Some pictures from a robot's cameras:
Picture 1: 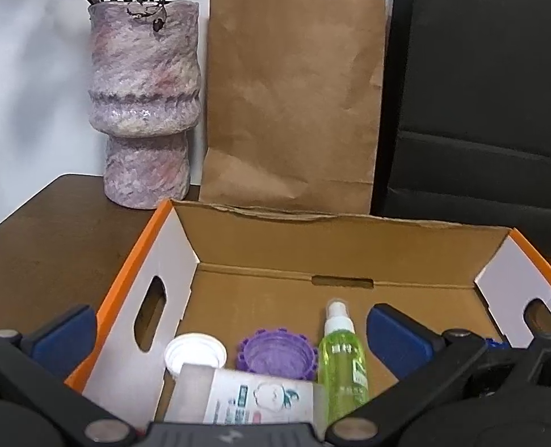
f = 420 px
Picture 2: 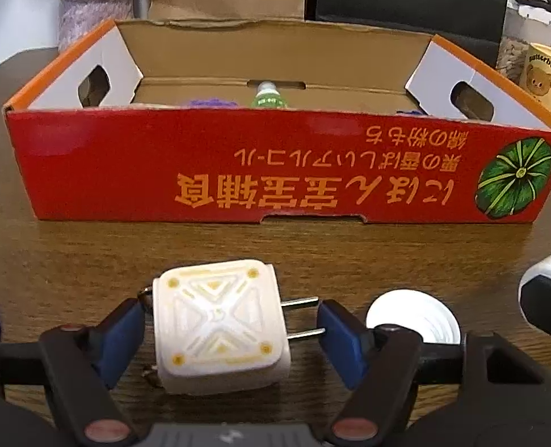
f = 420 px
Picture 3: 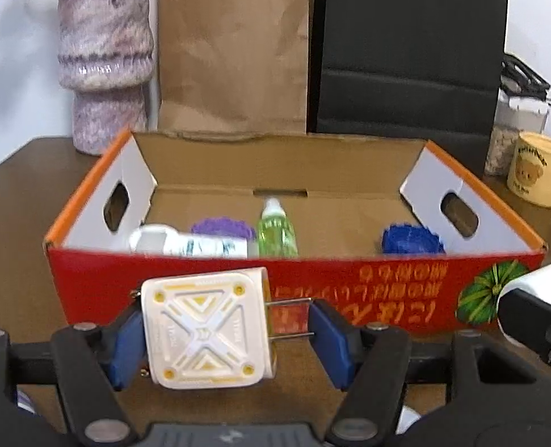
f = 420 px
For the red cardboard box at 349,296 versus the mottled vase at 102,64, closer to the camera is the red cardboard box.
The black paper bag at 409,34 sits 47cm from the camera.
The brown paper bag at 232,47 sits 51cm from the camera.
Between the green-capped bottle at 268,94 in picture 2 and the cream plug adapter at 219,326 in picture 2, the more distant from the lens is the green-capped bottle.
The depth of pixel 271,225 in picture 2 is 23cm.
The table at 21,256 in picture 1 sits 37cm from the camera.
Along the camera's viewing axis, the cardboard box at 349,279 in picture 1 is 39cm out.
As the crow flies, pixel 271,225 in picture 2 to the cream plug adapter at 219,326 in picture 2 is 11cm.
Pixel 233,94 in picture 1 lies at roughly 47cm from the camera.
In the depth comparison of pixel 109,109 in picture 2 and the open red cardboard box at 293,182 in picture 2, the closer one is pixel 109,109 in picture 2.
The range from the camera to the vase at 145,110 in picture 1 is 42cm.
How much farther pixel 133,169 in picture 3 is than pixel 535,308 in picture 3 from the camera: 26cm.
